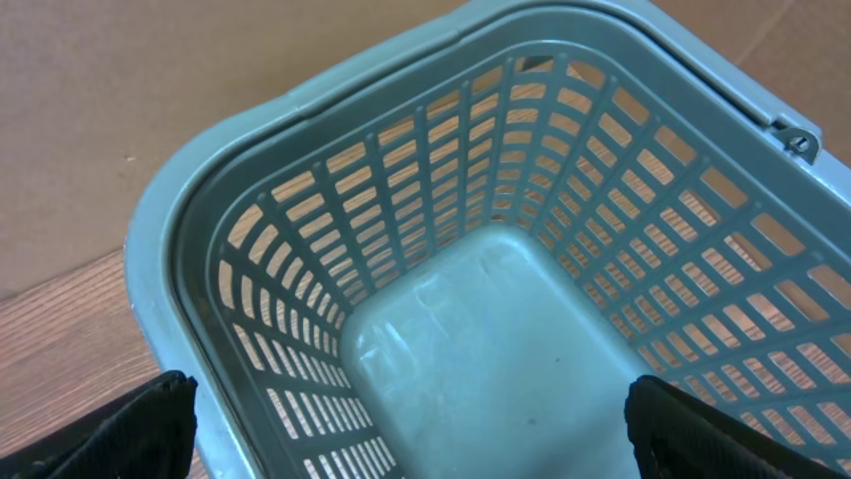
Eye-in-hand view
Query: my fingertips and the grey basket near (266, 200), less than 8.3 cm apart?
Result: no
